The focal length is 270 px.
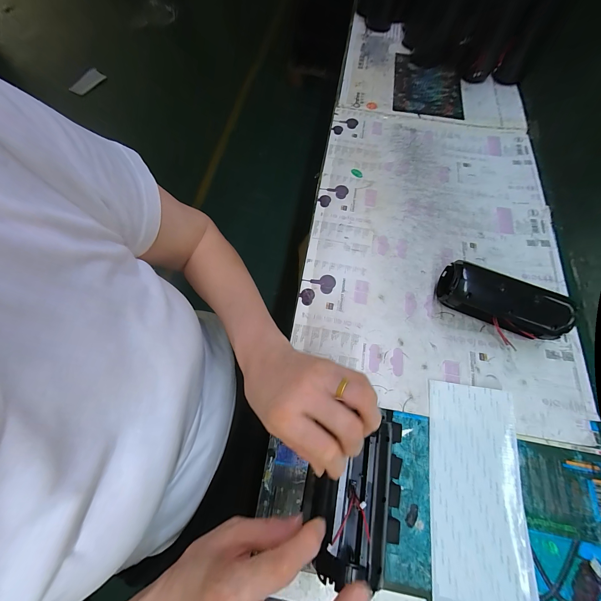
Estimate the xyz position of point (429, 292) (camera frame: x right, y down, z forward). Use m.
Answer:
(0.187, -0.011, 0.390)

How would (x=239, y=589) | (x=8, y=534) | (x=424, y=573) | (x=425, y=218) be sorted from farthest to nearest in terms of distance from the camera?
(x=425, y=218) > (x=424, y=573) > (x=239, y=589) > (x=8, y=534)

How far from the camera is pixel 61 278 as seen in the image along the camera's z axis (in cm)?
17.4

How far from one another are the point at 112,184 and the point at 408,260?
372mm

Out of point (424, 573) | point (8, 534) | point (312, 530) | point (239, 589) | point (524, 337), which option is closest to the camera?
point (8, 534)

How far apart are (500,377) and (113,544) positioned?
0.435 metres

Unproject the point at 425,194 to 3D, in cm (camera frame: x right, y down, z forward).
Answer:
(21.5, -18.3, 46.2)

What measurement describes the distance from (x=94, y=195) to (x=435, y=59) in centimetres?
77.6

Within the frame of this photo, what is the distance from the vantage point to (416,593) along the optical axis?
0.868ft

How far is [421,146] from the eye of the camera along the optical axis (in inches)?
19.96

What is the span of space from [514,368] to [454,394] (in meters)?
0.098

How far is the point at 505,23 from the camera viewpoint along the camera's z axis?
506 millimetres

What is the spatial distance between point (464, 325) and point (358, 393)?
9.50 inches

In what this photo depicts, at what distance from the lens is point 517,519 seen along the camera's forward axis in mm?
284

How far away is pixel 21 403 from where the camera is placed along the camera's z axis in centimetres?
15.0

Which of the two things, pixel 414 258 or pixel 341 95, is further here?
pixel 341 95

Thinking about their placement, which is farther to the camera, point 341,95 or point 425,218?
point 341,95

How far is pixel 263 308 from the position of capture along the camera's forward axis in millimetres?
326

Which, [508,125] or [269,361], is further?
[508,125]

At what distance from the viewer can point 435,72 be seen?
60.6cm

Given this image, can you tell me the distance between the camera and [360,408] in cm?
21.3

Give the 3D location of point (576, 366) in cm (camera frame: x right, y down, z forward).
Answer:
(36.2, 8.7, 35.2)

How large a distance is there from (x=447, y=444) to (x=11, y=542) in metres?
0.372
